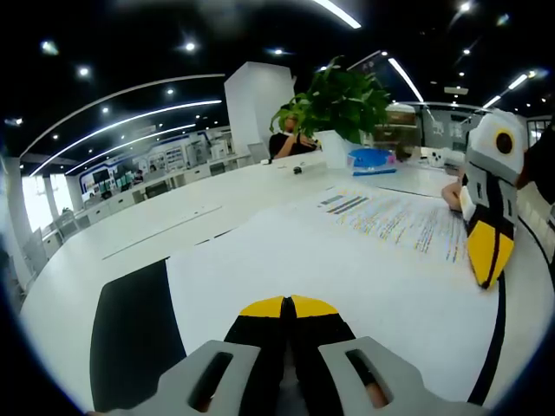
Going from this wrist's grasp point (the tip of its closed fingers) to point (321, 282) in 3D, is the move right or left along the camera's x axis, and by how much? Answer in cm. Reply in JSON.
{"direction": "right", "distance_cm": 3.1}

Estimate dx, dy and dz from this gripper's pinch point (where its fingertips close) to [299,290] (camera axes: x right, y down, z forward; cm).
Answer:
(1.3, 1.0, 0.9)

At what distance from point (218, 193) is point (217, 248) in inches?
13.05

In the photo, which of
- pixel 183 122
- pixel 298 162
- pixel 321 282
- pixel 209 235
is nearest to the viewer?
pixel 321 282

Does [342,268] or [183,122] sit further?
[183,122]

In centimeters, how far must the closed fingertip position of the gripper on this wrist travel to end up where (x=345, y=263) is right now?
6.2

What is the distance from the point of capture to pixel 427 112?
12.267ft

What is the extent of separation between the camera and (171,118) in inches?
160.14

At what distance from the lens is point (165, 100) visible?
311.9cm

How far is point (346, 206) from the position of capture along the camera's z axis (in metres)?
0.27

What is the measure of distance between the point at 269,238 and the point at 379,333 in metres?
0.16

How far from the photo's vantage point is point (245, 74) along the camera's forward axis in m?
2.59

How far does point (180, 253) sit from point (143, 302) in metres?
0.09

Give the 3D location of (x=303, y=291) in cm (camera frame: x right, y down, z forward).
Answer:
(1.4, 6.1, 13.2)

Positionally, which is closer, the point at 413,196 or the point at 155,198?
the point at 413,196

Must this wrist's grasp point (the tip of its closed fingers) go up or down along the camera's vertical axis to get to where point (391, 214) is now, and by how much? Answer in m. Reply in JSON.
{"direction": "up", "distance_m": 0.047}

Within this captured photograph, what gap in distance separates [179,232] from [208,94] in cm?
482.9

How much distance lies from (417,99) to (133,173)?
8.21m

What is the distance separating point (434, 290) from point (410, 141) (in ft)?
2.50

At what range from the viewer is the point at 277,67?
2.86m

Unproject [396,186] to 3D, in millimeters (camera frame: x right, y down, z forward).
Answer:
(228, -51, 329)

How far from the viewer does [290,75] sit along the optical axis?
3.07m

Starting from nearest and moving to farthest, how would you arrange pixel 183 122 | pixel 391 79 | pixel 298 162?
pixel 298 162 → pixel 391 79 → pixel 183 122

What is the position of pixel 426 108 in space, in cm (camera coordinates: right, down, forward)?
(422.5, -310.3, 369.8)

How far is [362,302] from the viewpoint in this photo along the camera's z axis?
0.11 meters

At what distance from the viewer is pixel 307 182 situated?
18.02 inches

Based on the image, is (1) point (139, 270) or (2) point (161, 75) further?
(2) point (161, 75)
